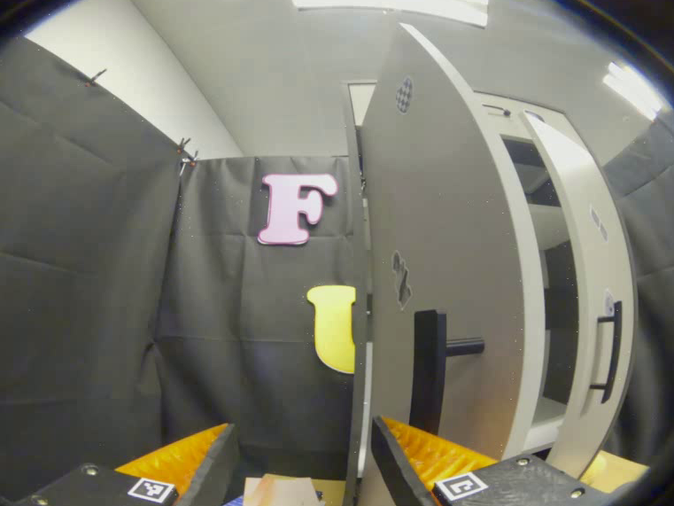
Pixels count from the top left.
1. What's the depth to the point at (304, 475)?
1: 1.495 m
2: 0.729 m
2: 0.729 m
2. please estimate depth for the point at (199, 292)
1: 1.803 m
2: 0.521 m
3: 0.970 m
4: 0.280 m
3: 0.970 m
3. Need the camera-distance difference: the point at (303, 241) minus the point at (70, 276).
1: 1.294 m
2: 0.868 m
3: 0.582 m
3: 0.582 m
